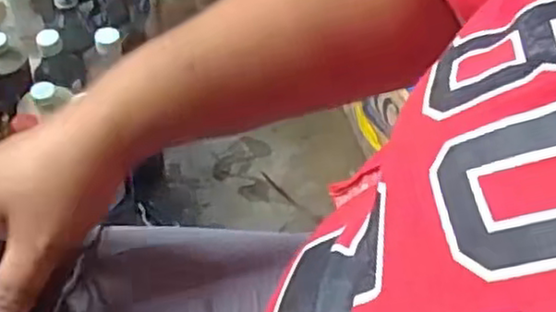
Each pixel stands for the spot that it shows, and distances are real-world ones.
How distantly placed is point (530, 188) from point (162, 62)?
0.195 meters

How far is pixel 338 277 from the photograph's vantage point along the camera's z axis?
260mm

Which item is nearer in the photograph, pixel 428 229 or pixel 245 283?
pixel 428 229

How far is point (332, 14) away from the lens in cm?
33.3

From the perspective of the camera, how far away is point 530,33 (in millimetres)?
200

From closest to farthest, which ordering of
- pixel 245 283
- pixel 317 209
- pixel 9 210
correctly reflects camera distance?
pixel 9 210
pixel 245 283
pixel 317 209

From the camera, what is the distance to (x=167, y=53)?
322 mm

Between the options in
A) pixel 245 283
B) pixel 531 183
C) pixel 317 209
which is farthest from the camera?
pixel 317 209

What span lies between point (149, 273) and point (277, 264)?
7.1 centimetres

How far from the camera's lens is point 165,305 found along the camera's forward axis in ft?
1.182

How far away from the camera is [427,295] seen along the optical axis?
18.9 cm

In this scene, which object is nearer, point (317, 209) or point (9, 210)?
point (9, 210)

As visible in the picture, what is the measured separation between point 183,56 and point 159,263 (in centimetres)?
12.3

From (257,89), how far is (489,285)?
7.12 inches

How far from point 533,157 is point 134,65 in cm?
20.1

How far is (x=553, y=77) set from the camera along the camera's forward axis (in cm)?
17.7

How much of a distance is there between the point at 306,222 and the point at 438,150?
712mm

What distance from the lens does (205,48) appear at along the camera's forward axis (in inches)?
12.77

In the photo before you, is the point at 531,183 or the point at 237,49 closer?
the point at 531,183

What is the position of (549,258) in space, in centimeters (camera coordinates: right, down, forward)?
(6.5, 2.4, 16.8)

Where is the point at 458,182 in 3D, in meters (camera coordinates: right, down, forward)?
(0.050, 0.007, 0.191)

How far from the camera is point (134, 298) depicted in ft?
1.182

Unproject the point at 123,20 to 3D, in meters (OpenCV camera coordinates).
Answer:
(-0.229, -0.200, 0.976)
